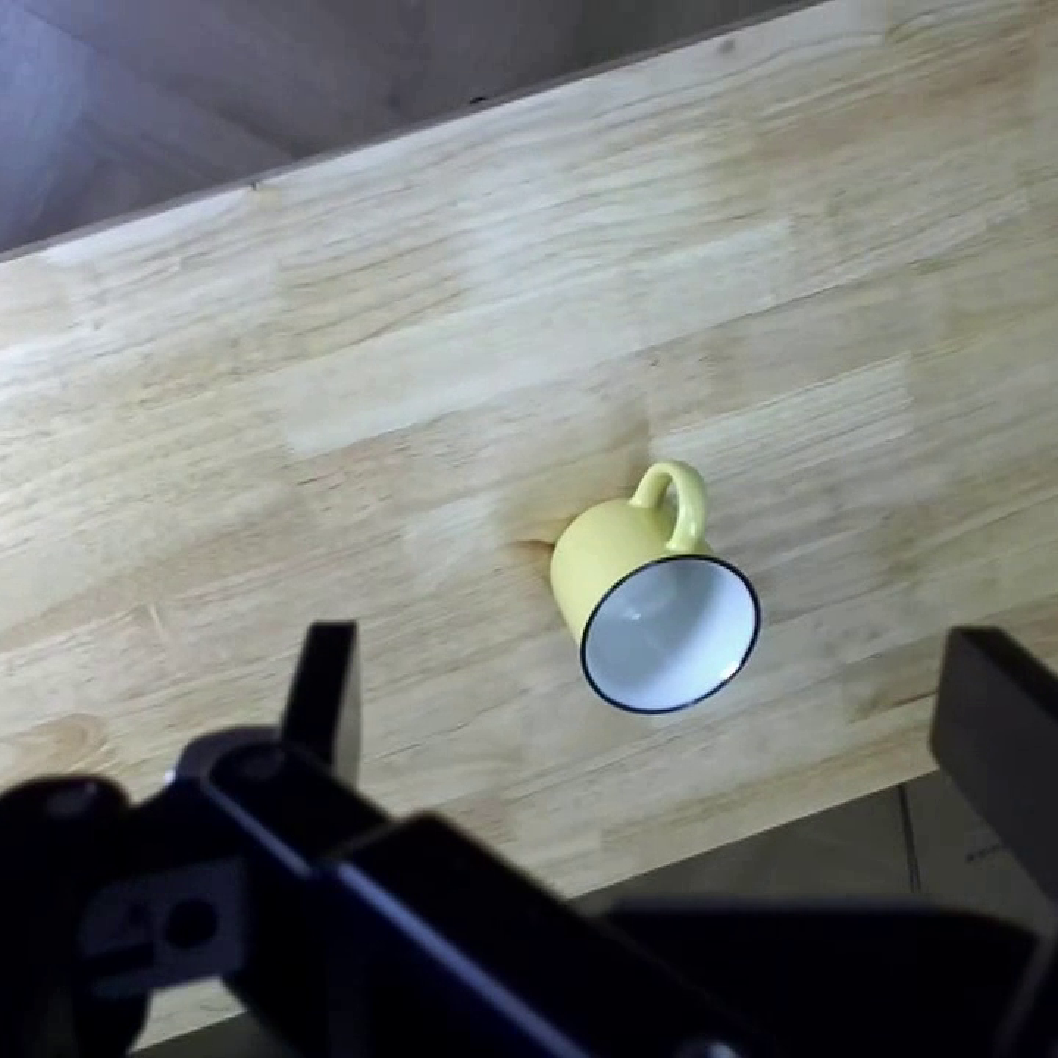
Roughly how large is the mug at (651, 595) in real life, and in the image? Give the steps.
Real size ~ 11.8 cm
Edges: (607, 501), (701, 699)
Size in the image = sqrt((701 - 607)**2 + (699 - 501)**2) = 219 px
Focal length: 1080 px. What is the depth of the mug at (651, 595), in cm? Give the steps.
Distance from the camera = focal length * real size / size in the image = 1080 * 11.8 / 219 = 58.2 cm
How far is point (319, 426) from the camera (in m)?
0.558
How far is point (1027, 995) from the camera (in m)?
0.075
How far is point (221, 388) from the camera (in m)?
0.539
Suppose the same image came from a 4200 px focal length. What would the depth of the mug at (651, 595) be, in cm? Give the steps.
Distance from the camera = focal length * real size / size in the image = 4200 * 11.8 / 219 = 226.3 cm
